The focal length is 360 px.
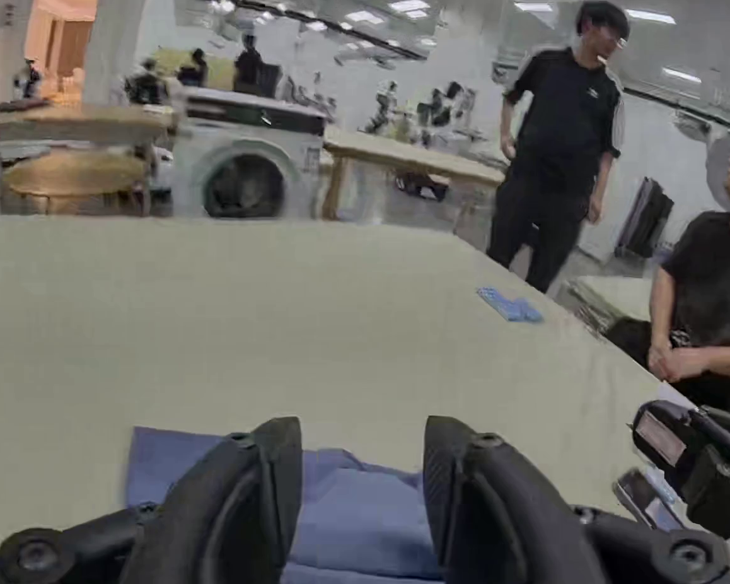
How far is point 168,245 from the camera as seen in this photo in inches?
26.51

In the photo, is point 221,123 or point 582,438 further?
point 221,123

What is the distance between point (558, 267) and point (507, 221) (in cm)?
32.9

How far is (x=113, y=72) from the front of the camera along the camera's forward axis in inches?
154.37

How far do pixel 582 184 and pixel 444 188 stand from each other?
318.5cm

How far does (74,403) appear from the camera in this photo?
0.306 metres

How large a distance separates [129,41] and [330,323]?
6.104 metres

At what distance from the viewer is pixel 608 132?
3.919 ft

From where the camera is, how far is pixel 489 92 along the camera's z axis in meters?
6.079

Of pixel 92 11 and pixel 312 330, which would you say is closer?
pixel 312 330

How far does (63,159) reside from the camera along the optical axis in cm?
131.9

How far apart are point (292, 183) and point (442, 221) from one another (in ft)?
8.975

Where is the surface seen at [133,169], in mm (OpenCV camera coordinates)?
(-1109, -568, 1415)

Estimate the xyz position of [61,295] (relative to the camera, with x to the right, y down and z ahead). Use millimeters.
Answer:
(-476, 16, 433)

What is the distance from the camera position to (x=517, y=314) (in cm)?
81.1

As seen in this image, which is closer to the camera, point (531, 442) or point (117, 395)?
point (117, 395)

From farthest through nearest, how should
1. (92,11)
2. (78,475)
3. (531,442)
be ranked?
(92,11)
(531,442)
(78,475)

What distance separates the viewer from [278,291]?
0.641m

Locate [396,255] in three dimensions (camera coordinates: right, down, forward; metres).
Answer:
(0.085, -0.096, 0.953)

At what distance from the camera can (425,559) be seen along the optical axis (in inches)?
11.10

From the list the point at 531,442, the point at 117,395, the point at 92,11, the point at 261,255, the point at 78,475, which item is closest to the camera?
the point at 78,475

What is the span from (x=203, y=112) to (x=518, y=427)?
1.319 meters

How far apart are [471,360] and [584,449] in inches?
9.79
